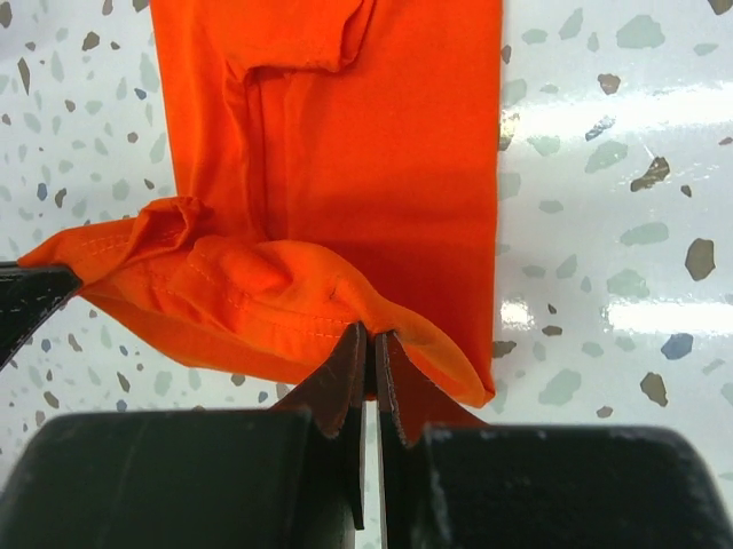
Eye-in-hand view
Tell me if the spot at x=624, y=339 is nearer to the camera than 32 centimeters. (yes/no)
Yes.
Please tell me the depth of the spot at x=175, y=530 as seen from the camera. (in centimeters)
Approx. 2.9 centimeters.
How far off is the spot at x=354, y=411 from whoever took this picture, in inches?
Approx. 3.2 inches.
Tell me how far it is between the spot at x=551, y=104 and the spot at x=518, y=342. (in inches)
Approx. 5.1 inches.
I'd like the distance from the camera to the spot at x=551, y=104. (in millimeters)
Approx. 225 millimeters.
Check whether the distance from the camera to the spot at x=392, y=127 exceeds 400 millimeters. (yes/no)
No.
